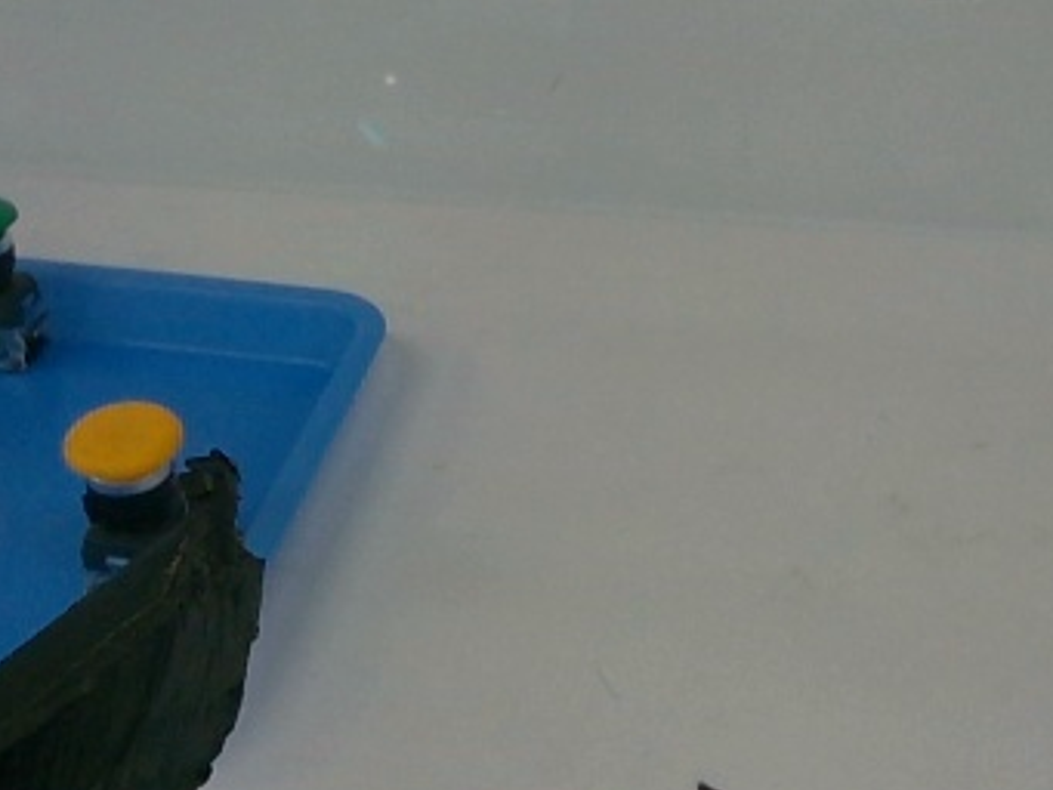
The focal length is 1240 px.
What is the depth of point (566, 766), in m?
0.399
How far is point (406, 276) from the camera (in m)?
0.654
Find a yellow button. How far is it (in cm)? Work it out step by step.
Pixel: (125, 442)
Opposite edges: (66, 444), (180, 444)
Span in pixels = 180 - 66 = 114 px
Actual span ≈ 3.7 cm
Distance from the camera = focal length * actual span / span in pixels = 1240 * 3.7 / 114 = 40.2 cm
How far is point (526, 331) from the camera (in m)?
0.616
